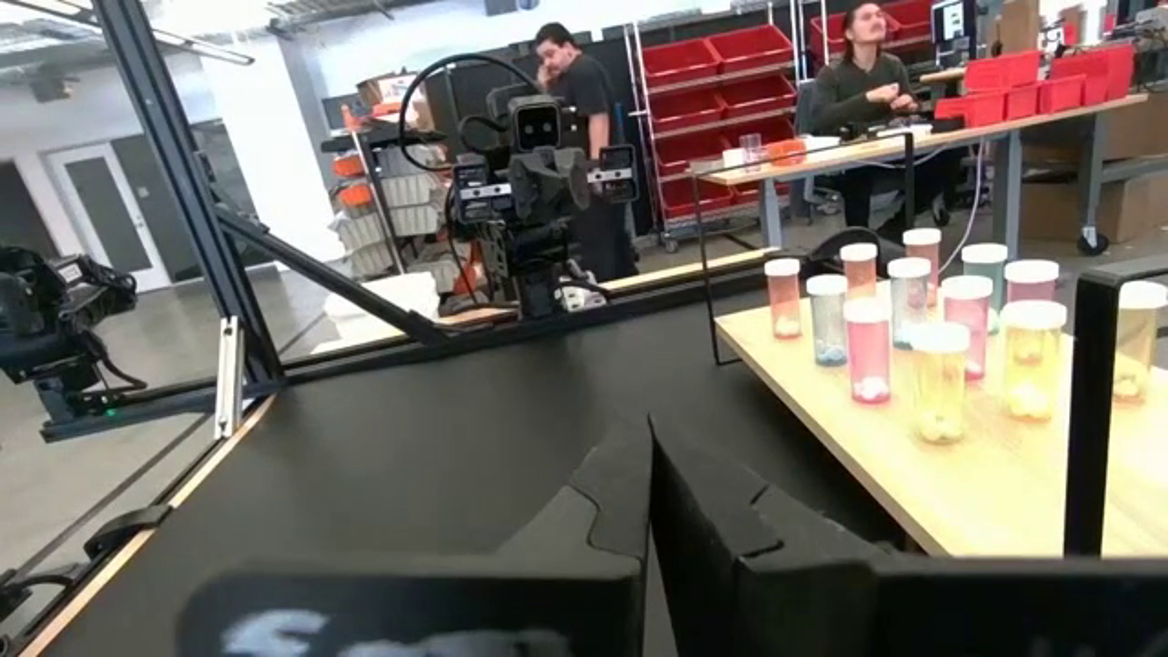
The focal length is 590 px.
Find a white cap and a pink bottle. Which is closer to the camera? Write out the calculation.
White cap: pixel (829, 283), depth: about 43.5 cm
Pink bottle: pixel (865, 312), depth: about 35.1 cm
Depths: 35.1 < 43.5
Closer: pink bottle
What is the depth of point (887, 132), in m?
2.580
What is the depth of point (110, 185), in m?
4.274
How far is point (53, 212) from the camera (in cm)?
426.0
